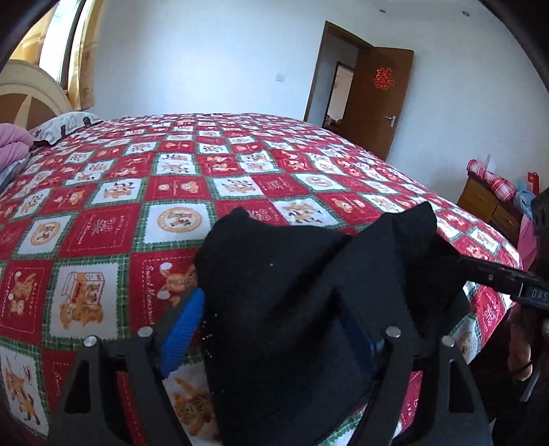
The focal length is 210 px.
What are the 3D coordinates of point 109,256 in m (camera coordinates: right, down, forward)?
(-0.150, 0.021, 0.157)

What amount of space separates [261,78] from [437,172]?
2.184m

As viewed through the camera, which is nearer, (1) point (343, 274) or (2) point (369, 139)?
(1) point (343, 274)

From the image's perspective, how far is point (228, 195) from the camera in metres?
0.299

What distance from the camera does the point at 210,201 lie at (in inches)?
10.73

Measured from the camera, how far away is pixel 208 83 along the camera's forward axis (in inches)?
67.77

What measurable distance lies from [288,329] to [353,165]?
0.613m

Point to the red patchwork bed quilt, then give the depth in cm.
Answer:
(144, 192), 25.3 cm

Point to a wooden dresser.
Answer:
(491, 206)

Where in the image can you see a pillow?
(65,125)

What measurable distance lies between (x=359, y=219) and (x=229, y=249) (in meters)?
0.224

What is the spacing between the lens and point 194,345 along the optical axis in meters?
0.121

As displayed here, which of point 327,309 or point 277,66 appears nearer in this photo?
point 327,309

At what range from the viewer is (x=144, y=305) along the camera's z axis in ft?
0.437

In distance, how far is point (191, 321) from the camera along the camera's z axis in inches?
3.67

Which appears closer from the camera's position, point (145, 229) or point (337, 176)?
point (145, 229)

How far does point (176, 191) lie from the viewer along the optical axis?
0.894 feet

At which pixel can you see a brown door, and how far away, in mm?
(381, 100), 1993 mm

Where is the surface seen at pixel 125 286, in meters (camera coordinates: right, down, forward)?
(-0.117, 0.043, 0.140)

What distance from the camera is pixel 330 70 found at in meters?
3.285

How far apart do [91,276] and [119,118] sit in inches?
53.61
